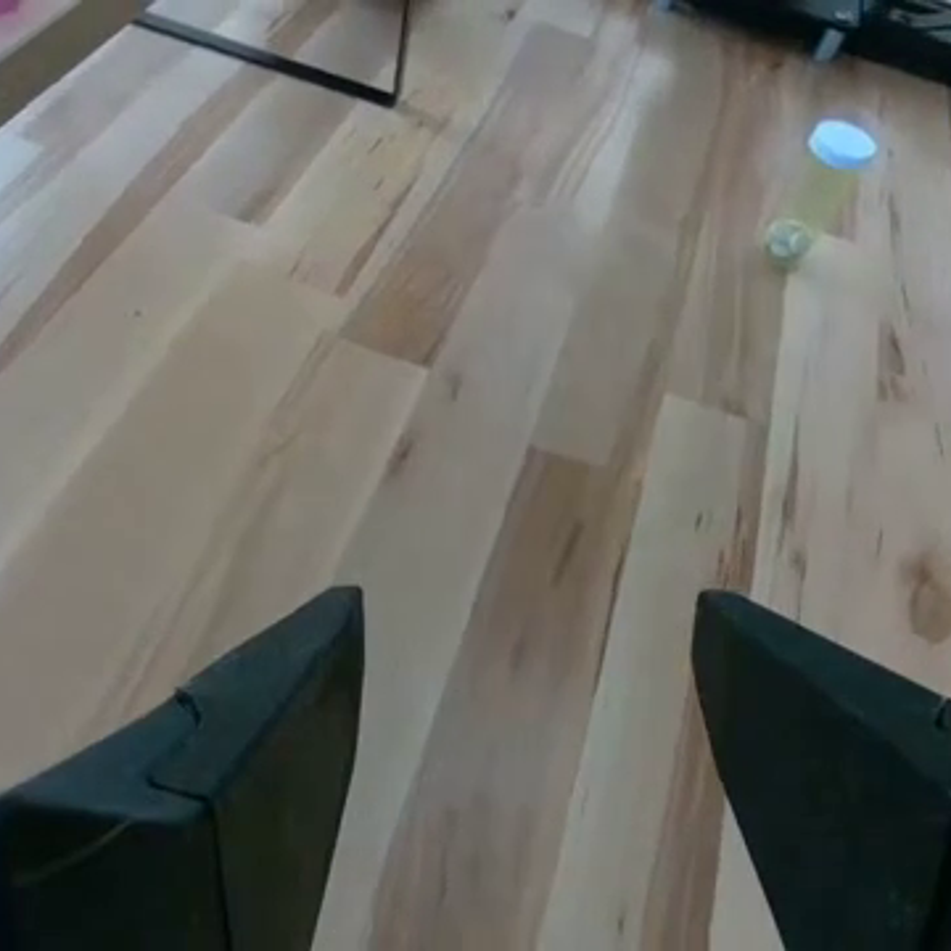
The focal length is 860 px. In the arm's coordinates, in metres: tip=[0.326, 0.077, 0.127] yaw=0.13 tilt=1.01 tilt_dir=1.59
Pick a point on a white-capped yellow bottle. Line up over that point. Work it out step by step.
White-capped yellow bottle: at (841, 143)
Spot straight below the gripper: (422, 886)
Gap right in the picture ≈ 0.159 m
Gap up in the picture ≈ 0.273 m
Picture right, in the arm's axes = (cos(yaw), sin(yaw)) = (cos(0.13), sin(0.13)) = (0.992, 0.130)
Picture up, in the arm's axes = (-sin(yaw), cos(yaw)) = (-0.130, 0.992)
Move = gap right · picture right + gap up · picture up = 0.159 · (0.992, 0.130) + 0.273 · (-0.130, 0.992) = (0.122, 0.291) m
Goal = tip + move = (0.326, 0.077) + (0.122, 0.291) = (0.448, 0.368) m
Distance to move = √(0.122² + 0.291²) = 0.316 m
Lined up before the move (within 0.02 m)? 0.316 ≥ 0.02, so no
